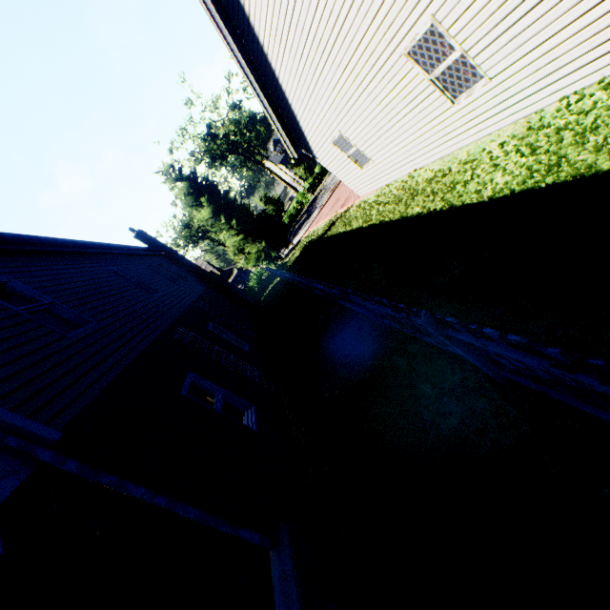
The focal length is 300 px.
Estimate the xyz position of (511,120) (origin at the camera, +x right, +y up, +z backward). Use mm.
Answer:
(4112, 3675, -6078)

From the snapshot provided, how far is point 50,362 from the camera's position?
402cm

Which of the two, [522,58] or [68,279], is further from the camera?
[68,279]

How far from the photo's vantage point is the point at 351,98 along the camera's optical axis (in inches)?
326

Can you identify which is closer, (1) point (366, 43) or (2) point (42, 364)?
(2) point (42, 364)

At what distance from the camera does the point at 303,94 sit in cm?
941

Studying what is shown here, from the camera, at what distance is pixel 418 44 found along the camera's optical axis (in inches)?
242

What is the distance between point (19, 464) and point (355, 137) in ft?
35.1

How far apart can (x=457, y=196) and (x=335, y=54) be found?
4562 mm

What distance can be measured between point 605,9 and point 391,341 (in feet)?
17.4

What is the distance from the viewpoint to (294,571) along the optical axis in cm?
324

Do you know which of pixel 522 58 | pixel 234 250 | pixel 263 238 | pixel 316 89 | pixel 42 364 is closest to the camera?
pixel 42 364

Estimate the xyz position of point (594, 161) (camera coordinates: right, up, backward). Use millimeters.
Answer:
(3525, 1748, -3717)

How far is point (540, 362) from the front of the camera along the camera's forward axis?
1.94 meters

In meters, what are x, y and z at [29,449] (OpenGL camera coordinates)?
(-2.61, -1.36, -2.88)

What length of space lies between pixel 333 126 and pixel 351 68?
268 centimetres

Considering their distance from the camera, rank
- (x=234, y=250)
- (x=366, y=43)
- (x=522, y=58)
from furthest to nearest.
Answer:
(x=234, y=250), (x=366, y=43), (x=522, y=58)

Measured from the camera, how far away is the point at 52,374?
3861mm

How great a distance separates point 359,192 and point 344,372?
9.53 meters

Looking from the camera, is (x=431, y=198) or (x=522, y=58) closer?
(x=522, y=58)

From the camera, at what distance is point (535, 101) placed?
5477mm

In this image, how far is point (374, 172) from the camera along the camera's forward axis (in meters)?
11.0

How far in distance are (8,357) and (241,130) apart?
5095 cm
